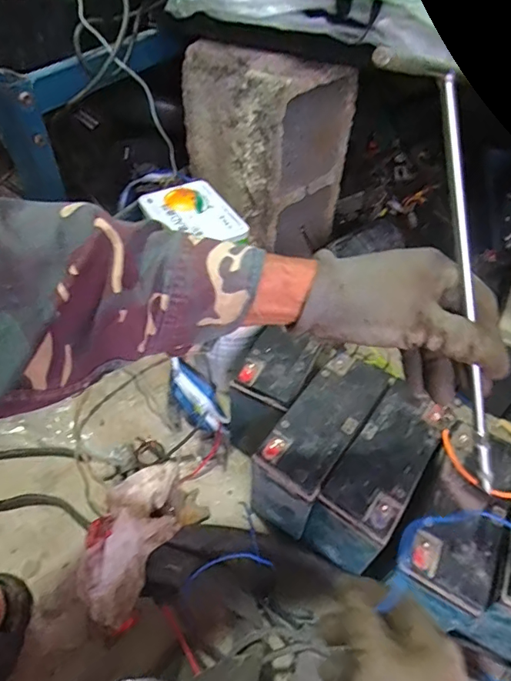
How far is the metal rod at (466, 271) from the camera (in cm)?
31.2
